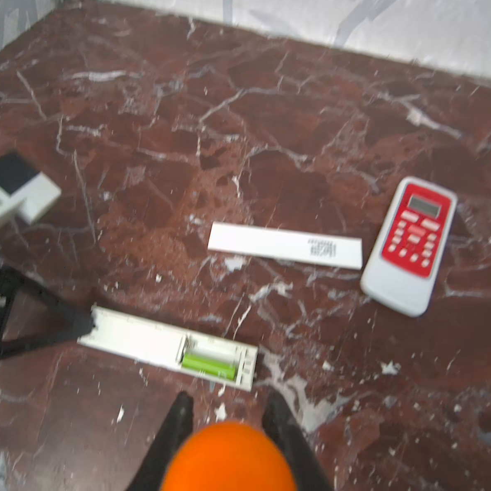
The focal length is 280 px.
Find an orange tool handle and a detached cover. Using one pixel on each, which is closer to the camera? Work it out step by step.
Orange tool handle: at (230, 456), depth ≈ 6.4 cm
Detached cover: at (268, 243), depth ≈ 28.5 cm
Comparison: 6.4 < 28.5
Closer: orange tool handle
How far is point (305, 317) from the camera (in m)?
0.25
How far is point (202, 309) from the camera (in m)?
0.26
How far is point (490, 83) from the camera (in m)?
0.37
